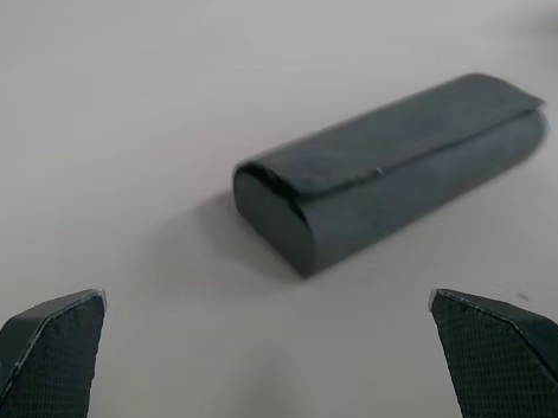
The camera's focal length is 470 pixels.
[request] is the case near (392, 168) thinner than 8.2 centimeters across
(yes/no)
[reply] yes
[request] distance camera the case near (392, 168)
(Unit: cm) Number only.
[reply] 19.1
